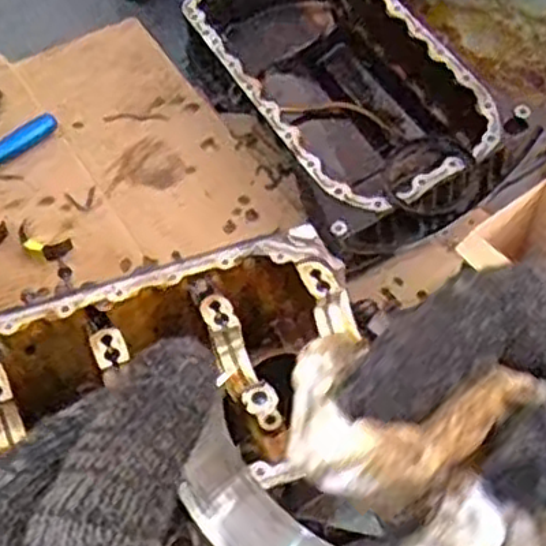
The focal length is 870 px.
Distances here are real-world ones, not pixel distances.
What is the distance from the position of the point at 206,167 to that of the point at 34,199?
22.7 cm

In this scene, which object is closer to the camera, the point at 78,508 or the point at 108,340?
the point at 78,508

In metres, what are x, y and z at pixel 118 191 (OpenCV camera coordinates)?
(-0.206, -0.108, 1.178)

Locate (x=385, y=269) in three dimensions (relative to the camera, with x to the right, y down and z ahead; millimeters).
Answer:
(136, -4, 1049)

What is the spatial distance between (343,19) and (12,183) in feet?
1.66

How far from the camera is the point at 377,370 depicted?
0.21 metres

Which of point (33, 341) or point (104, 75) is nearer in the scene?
point (33, 341)

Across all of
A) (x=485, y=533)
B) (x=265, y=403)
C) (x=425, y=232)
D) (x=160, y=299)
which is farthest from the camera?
(x=425, y=232)

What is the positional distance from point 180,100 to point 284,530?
1.08 m

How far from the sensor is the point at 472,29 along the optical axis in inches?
56.95

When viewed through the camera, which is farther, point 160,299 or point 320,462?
point 160,299

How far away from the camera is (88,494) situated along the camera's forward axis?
163 millimetres

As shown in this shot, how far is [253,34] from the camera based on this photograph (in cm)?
132.0

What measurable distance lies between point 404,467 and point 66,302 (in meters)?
0.59

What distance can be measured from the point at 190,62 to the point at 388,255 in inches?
18.17

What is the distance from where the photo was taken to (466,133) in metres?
1.15

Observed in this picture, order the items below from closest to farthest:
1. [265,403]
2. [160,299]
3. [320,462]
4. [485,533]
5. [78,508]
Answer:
[78,508]
[320,462]
[485,533]
[265,403]
[160,299]

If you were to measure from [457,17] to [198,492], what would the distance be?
136.9 cm

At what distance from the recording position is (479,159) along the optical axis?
3.295ft

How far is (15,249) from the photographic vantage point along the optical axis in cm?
105.7

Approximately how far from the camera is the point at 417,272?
3.507ft

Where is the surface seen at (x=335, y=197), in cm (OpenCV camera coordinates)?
(7.1, -8.7, 100.0)

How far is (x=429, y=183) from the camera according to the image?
3.249 ft
